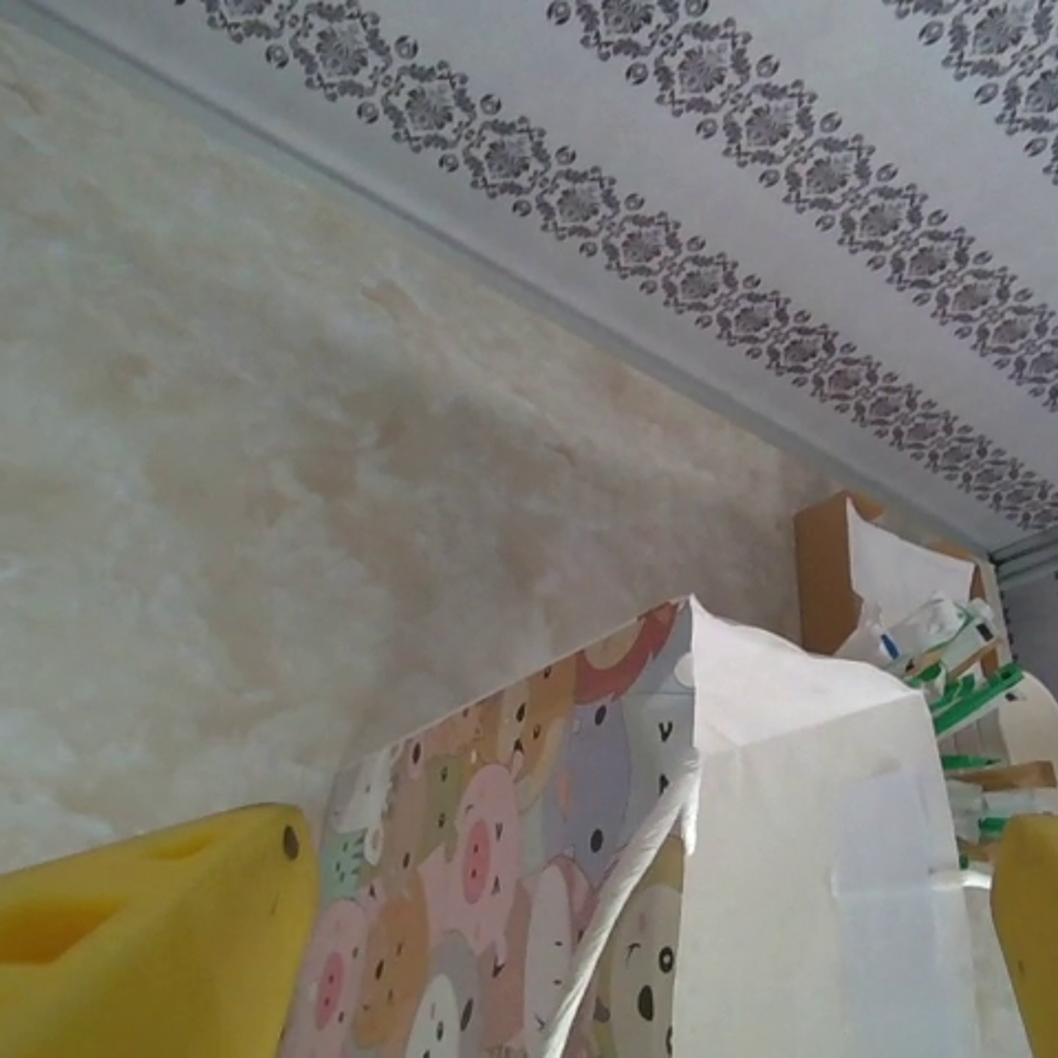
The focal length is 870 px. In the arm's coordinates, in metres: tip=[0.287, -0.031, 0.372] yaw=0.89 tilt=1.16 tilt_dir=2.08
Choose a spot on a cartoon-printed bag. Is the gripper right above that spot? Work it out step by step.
Cartoon-printed bag: pixel (675, 847)
Spot straight below the gripper: (35, 1011)
Offset right in the picture ≈ 0.084 m
Offset up in the picture ≈ 0.028 m
Picture right, in the arm's axes = (cos(yaw), sin(yaw)) = (cos(0.89), sin(0.89)) = (0.629, 0.777)
Picture up, in the arm's axes = (-sin(yaw), cos(yaw)) = (-0.777, 0.629)
Move = offset right · picture right + offset up · picture up = 0.084 · (0.629, 0.777) + 0.028 · (-0.777, 0.629) = (0.031, 0.083) m
Target = tip + move = (0.287, -0.031) + (0.031, 0.083) = (0.318, 0.052) m
Length of the move = √(0.031² + 0.083²) = 0.089 m
Lined up (within 0.02 m)? 0.089 ≥ 0.02, so no
